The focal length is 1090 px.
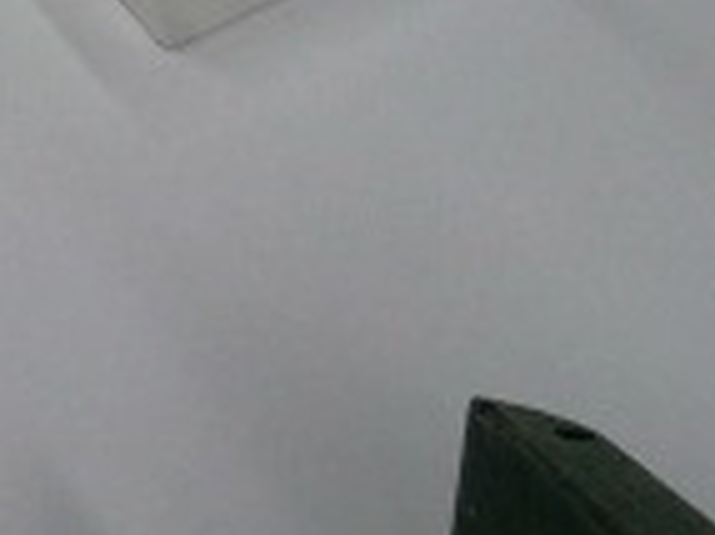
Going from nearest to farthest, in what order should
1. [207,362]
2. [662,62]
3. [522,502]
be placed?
[522,502]
[207,362]
[662,62]

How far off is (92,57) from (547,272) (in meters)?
0.08

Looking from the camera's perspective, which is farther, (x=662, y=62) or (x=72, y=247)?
(x=662, y=62)

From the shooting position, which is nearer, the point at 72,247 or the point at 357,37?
the point at 72,247

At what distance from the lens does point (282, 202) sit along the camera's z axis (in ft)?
0.54

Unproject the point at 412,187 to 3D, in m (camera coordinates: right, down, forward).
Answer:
(0.007, -0.011, 0.167)

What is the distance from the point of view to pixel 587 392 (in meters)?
0.15

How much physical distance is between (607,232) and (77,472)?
0.263 ft

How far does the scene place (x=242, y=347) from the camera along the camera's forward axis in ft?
0.49

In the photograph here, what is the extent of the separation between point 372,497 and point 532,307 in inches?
1.41

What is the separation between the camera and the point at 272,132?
171 millimetres

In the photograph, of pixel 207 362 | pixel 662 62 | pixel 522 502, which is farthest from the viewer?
pixel 662 62

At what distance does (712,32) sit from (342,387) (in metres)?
0.08

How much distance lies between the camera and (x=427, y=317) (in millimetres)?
154

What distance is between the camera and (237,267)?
156 mm

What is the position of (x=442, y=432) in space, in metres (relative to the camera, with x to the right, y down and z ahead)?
(0.010, 0.021, 0.144)

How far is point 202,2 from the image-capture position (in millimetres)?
184

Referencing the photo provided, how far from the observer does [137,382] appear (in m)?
0.14

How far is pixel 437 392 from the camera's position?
0.482 ft

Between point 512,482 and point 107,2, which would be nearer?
point 512,482

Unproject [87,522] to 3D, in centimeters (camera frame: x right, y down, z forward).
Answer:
(-3.3, 3.2, 13.2)

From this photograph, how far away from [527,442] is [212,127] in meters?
0.10

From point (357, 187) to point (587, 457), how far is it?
8.2 cm
